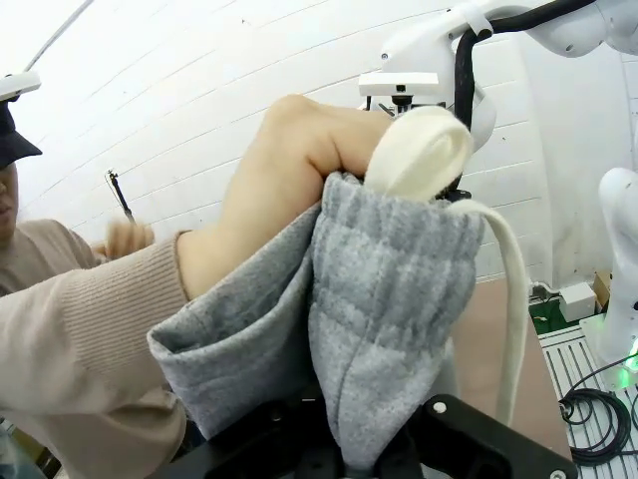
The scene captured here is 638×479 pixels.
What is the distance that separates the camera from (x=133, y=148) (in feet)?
6.448

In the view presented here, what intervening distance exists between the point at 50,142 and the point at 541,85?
3.079 metres

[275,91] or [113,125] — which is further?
[113,125]

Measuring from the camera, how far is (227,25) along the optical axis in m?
1.542

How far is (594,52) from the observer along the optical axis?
3.701ft

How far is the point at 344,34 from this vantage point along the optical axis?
1486 mm

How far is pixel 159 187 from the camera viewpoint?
80.84 inches

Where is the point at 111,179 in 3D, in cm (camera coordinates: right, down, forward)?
(-108.8, -34.1, 167.4)

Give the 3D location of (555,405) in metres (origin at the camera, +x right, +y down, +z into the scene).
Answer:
(0.375, 0.254, 0.438)

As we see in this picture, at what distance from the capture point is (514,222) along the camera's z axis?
1645 mm

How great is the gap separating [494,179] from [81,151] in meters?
2.544

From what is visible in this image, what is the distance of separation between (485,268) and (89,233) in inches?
108.36

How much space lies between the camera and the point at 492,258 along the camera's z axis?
5.780 feet

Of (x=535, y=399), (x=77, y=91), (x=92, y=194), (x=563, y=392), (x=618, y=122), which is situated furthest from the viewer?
(x=92, y=194)

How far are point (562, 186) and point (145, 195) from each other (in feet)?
7.838

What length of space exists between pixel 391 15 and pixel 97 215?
2.301 m

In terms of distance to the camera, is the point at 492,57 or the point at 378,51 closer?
the point at 492,57

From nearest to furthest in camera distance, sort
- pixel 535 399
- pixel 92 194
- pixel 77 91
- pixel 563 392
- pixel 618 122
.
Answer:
pixel 535 399 → pixel 563 392 → pixel 618 122 → pixel 77 91 → pixel 92 194

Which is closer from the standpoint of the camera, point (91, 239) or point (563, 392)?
point (563, 392)

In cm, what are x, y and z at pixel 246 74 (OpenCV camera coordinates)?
(-35.2, -84.8, 165.2)

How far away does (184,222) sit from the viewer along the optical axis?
212.9 centimetres

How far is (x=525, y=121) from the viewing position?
4.620ft

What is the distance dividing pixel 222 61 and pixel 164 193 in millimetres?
875
